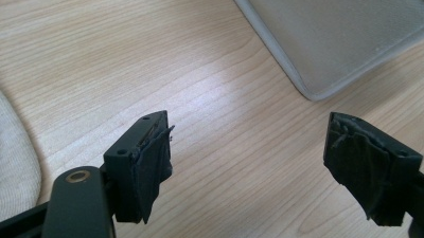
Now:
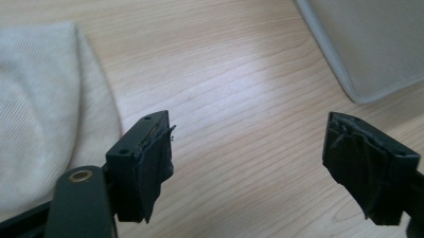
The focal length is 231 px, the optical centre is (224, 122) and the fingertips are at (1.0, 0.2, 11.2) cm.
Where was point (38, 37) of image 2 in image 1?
out of view
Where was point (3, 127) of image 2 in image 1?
out of view
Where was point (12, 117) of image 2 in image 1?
out of view
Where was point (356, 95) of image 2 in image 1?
[309, 93]
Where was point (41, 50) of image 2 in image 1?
out of view
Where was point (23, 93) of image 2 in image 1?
out of view
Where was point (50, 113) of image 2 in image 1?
out of view
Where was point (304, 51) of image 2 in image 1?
[249, 51]
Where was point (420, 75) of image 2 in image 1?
[362, 67]
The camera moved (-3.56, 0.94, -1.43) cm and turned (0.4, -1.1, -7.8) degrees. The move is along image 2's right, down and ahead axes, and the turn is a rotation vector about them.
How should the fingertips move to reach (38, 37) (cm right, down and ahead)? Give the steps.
In image 1: out of view, so can't triangulate
Depth ≈ 12.4 cm
Right of the camera ≈ -10.1 cm
Down from the camera ≈ -4.7 cm
From the fingertips = (right, down, depth) - fingertips = (-10.1, -4.7, 12.4) - (1.0, 0.2, 11.2) = (-11.1, -4.9, 1.2) cm
Between the fingers? no
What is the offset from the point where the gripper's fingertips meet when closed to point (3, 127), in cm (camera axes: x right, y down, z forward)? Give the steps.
In image 1: out of view, so can't triangulate
Depth ≈ 12.1 cm
Right of the camera = (x - centre x) * depth / focal length = (3 - 224) * 12.1 / 231 = -11.6 cm
Down from the camera = (y - centre y) * depth / focal length = (127 - 122) * 12.1 / 231 = 0.3 cm
From the fingertips = (right, down, depth) - fingertips = (-11.6, 0.3, 12.1) - (1.0, 0.2, 11.2) = (-12.6, 0.1, 0.9) cm
Between the fingers? no
